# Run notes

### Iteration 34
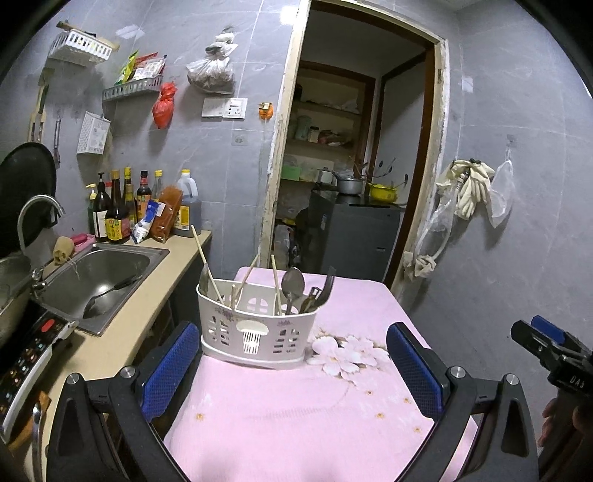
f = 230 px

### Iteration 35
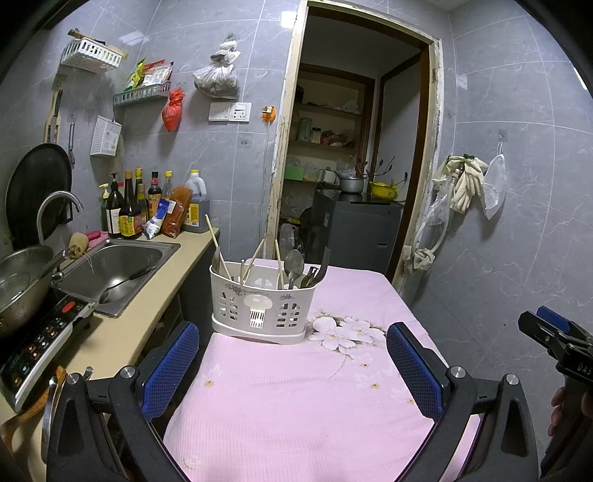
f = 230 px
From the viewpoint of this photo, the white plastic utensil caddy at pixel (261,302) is 369 millimetres away.
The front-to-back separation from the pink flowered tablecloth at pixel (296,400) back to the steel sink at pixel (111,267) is 363 millimetres.
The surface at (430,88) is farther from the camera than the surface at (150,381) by 690 millimetres.
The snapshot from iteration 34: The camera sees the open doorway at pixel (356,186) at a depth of 1525 millimetres.
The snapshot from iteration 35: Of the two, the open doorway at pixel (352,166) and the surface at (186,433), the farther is the open doorway at pixel (352,166).
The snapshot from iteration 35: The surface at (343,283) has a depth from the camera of 663 millimetres.
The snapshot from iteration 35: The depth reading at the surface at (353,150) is 2040 millimetres.
